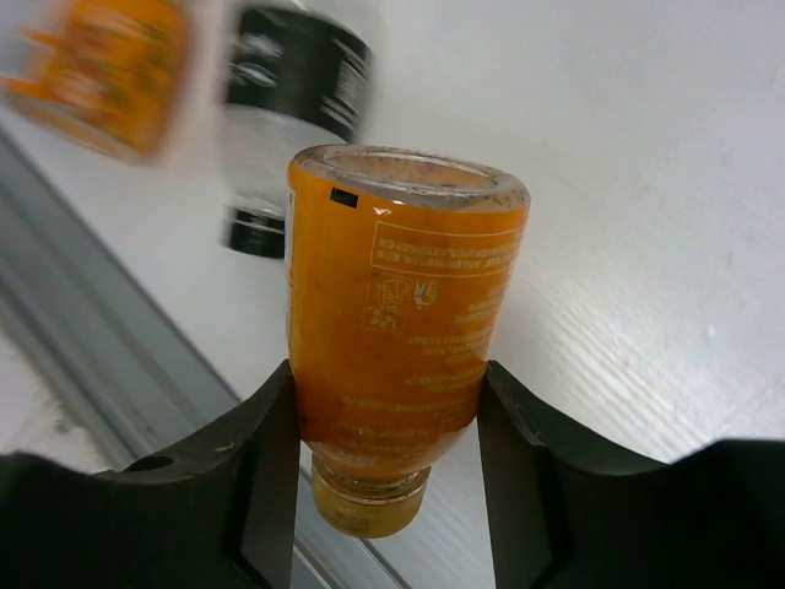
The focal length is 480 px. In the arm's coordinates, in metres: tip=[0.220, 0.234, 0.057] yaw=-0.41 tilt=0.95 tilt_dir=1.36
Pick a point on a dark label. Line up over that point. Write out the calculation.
Dark label: at (298, 66)
Spot straight below the gripper: (391, 373)
Error right in the picture ≈ -0.046 m
Error up in the picture ≈ 0.122 m
Picture right, in the arm's axes = (cos(yaw), sin(yaw)) = (cos(-0.41), sin(-0.41)) = (0.917, -0.399)
Picture up, in the arm's axes = (-sin(yaw), cos(yaw)) = (0.399, 0.917)
Move = error right × picture right + error up × picture up = -0.046 × (0.917, -0.399) + 0.122 × (0.399, 0.917) = (0.006, 0.130) m
New position = tip + move = (0.220, 0.234) + (0.006, 0.130) = (0.226, 0.364) m
Distance to move = √(0.006² + 0.130²) = 0.130 m
Already lined up (within 0.02 m)? 0.130 ≥ 0.02, so no
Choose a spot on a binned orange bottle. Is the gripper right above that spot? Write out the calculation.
Binned orange bottle: at (405, 238)
Spot straight below the gripper: (391, 373)
Error right in the picture ≈ 0.017 m
Error up in the picture ≈ 0.030 m
Picture right, in the arm's axes = (cos(yaw), sin(yaw)) = (cos(-0.41), sin(-0.41)) = (0.917, -0.399)
Picture up, in the arm's axes = (-sin(yaw), cos(yaw)) = (0.399, 0.917)
Move = error right × picture right + error up × picture up = 0.017 × (0.917, -0.399) + 0.030 × (0.399, 0.917) = (0.028, 0.021) m
New position = tip + move = (0.220, 0.234) + (0.028, 0.021) = (0.248, 0.255) m
Distance to move = √(0.028² + 0.021²) = 0.035 m
Lined up (within 0.02 m)? 0.035 ≥ 0.02, so no
